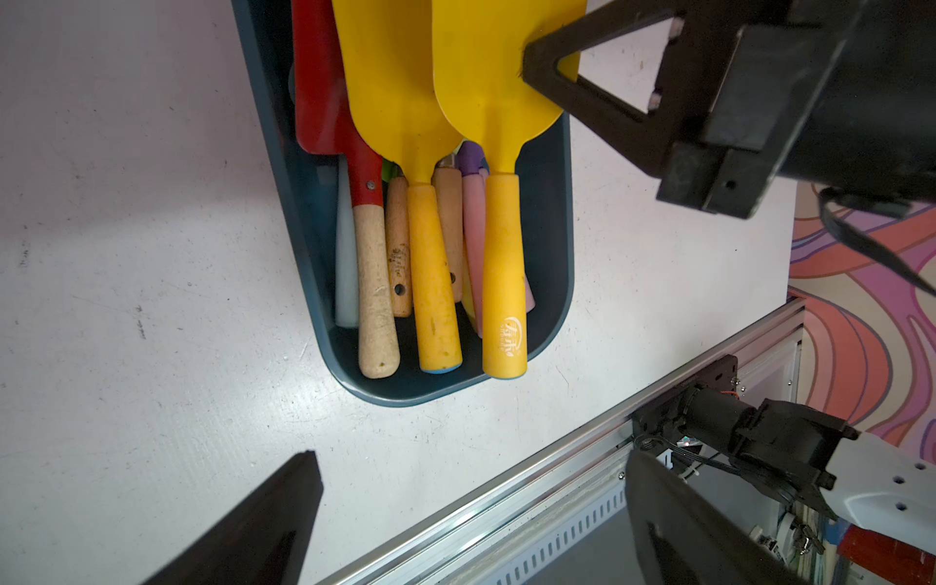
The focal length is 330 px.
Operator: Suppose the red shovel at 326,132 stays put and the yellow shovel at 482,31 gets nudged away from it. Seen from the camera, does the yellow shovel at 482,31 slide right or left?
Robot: Right
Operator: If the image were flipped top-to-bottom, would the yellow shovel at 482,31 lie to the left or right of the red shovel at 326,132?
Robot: Right
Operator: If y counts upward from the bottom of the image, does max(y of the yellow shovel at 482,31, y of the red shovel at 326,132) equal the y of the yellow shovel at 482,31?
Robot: Yes
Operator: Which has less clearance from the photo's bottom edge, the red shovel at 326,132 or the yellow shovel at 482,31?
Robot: The red shovel
